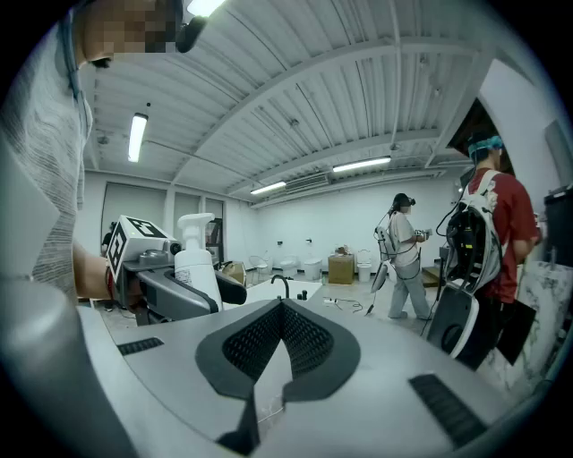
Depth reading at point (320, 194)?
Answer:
Roughly 13.6 feet
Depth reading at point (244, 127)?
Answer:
Roughly 5.9 feet
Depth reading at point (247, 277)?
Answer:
Roughly 13.4 feet
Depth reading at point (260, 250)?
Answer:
Roughly 17.7 feet
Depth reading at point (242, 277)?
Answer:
Roughly 9.7 feet
